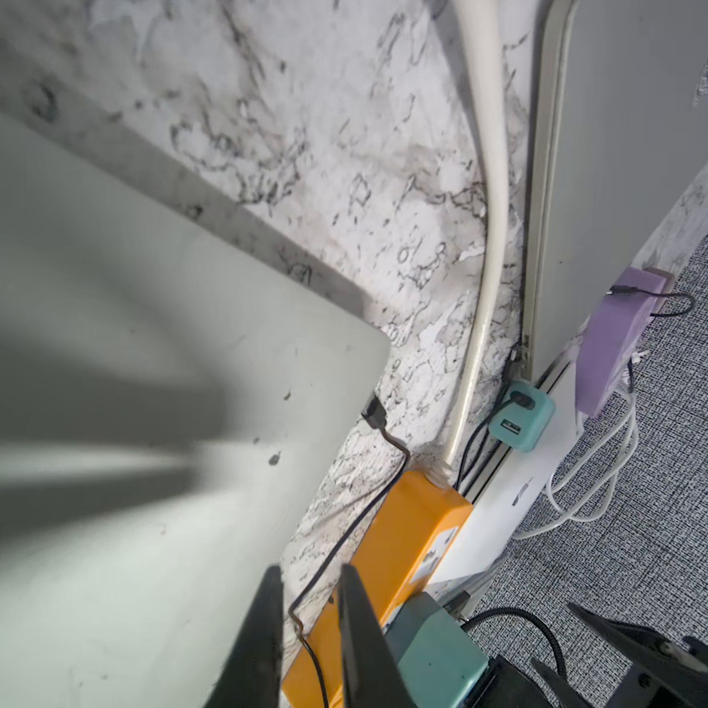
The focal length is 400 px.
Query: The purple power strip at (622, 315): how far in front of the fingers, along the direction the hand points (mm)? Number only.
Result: 239
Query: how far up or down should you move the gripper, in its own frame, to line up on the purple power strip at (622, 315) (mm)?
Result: down by 26
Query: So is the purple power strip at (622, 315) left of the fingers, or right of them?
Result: right
